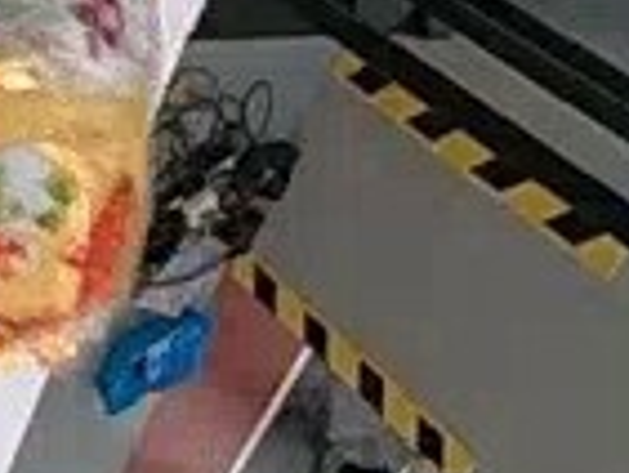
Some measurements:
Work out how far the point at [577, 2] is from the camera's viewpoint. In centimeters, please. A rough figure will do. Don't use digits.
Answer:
Three hundred forty-seven centimetres
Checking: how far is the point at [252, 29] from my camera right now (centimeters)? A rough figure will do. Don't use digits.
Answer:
One hundred ninety-six centimetres
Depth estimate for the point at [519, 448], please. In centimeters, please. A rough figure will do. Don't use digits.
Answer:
Two hundred twenty-two centimetres
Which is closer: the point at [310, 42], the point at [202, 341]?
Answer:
The point at [310, 42]
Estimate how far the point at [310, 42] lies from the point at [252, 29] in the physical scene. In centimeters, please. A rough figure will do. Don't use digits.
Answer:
Twenty-three centimetres
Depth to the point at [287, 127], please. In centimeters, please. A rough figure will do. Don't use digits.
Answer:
Two hundred thirty-two centimetres
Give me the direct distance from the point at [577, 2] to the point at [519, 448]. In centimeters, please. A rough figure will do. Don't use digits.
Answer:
One hundred eighty-seven centimetres
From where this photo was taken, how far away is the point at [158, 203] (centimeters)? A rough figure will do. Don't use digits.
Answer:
Two hundred six centimetres
